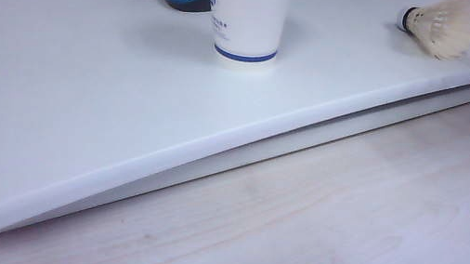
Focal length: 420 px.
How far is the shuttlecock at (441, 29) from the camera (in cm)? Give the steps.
Physical size ≈ 5.5 cm
Endpoints: (435, 4), (448, 57)
Size in the image = √((448 - 435)² + (57 - 4)²) = 55 px
Distance = focal length × physical size / size in the image = 420 × 5.5 / 55 = 42.0 cm
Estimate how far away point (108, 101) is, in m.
0.30
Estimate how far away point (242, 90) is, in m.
0.33
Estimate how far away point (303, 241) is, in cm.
29.2
